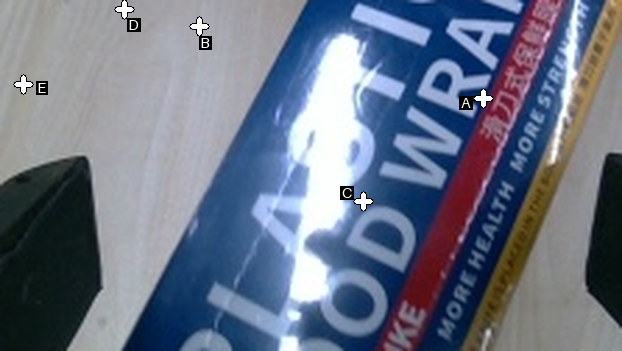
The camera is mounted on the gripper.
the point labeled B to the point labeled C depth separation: 0.139 m
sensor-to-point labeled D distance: 0.235 m
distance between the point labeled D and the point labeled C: 0.176 m
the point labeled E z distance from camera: 0.228 m
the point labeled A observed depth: 0.099 m
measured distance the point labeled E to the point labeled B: 0.072 m
